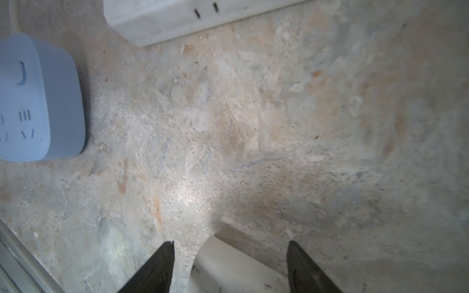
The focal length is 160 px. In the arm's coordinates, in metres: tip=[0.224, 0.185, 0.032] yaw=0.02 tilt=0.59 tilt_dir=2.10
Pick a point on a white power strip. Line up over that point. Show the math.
White power strip: at (149, 21)
Where the gripper would land: (239, 232)
Gap right in the picture ≈ -0.056 m
Gap up in the picture ≈ 0.136 m
Picture right, in the arm's axes = (cos(yaw), sin(yaw)) = (cos(0.02), sin(0.02)) = (1.000, 0.020)
Picture up, in the arm's axes = (-sin(yaw), cos(yaw)) = (-0.020, 1.000)
Move = gap right × picture right + gap up × picture up = -0.056 × (1.000, 0.020) + 0.136 × (-0.020, 1.000) = (-0.059, 0.135) m
Goal = tip + move = (0.224, 0.185) + (-0.059, 0.135) = (0.165, 0.320) m
Length of the move = √((-0.059)² + 0.135²) = 0.147 m
Lined up already (within 0.02 m)? 0.147 ≥ 0.02, so no
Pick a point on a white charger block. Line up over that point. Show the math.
White charger block: at (41, 102)
Where the gripper would land: (239, 232)
Gap right in the picture ≈ -0.158 m
Gap up in the picture ≈ 0.092 m
Picture right, in the arm's axes = (cos(yaw), sin(yaw)) = (cos(0.02), sin(0.02)) = (1.000, 0.020)
Picture up, in the arm's axes = (-sin(yaw), cos(yaw)) = (-0.020, 1.000)
Move = gap right × picture right + gap up × picture up = -0.158 × (1.000, 0.020) + 0.092 × (-0.020, 1.000) = (-0.160, 0.089) m
Goal = tip + move = (0.224, 0.185) + (-0.160, 0.089) = (0.064, 0.274) m
Length of the move = √((-0.160)² + 0.089²) = 0.183 m
Lined up already (within 0.02 m)? 0.183 ≥ 0.02, so no
